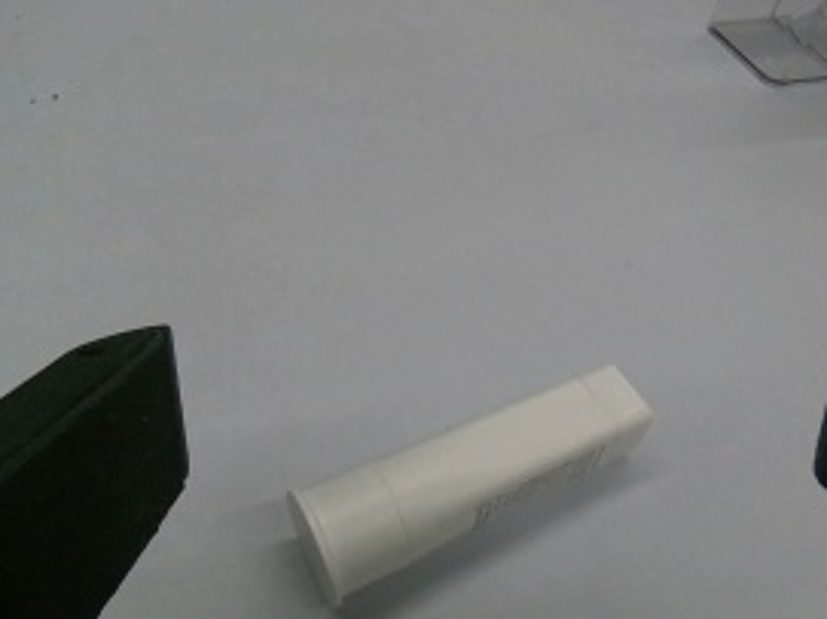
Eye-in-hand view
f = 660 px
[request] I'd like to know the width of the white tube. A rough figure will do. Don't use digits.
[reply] two centimetres
